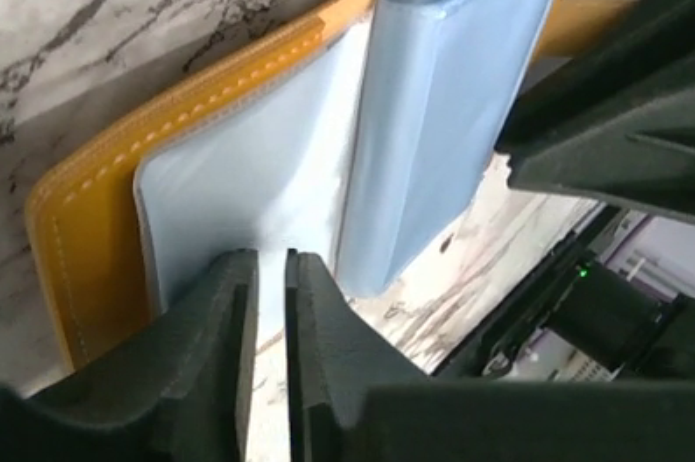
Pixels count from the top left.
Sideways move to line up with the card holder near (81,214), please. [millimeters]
25 millimeters to the left
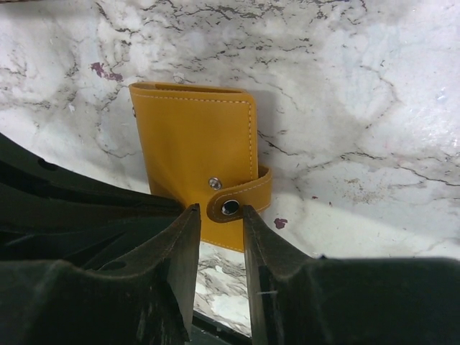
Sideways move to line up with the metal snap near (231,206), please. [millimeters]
5 millimeters to the right
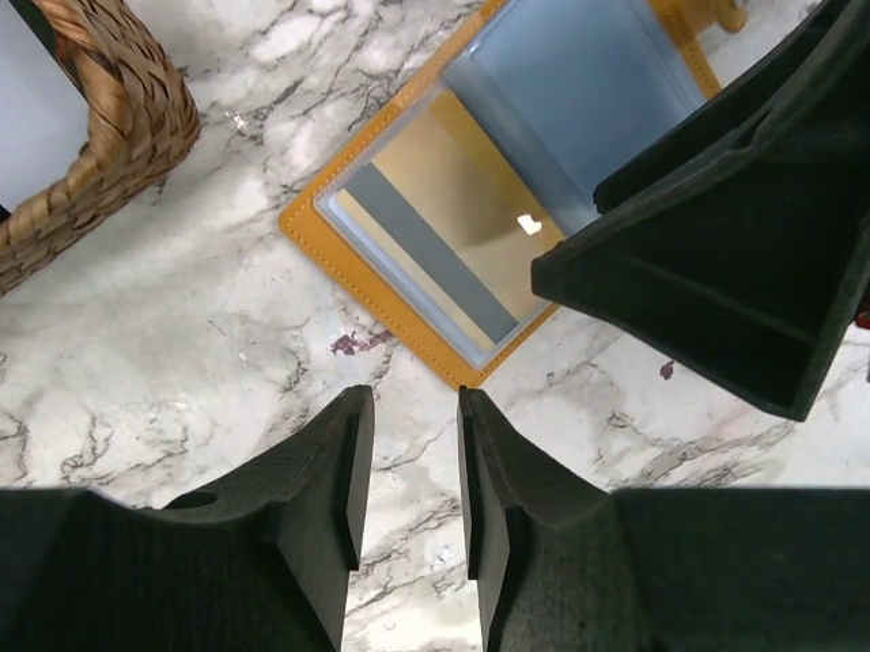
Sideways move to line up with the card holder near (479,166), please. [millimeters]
21 millimeters to the right
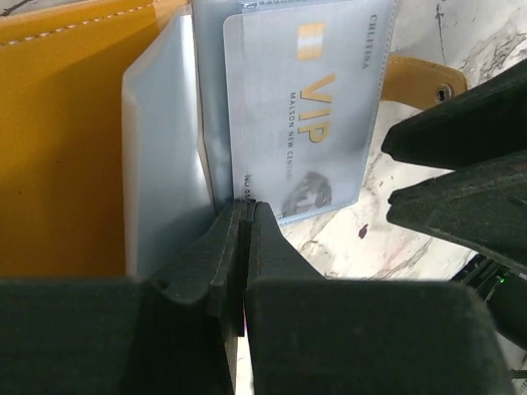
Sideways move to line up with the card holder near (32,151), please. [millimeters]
50 millimeters to the left
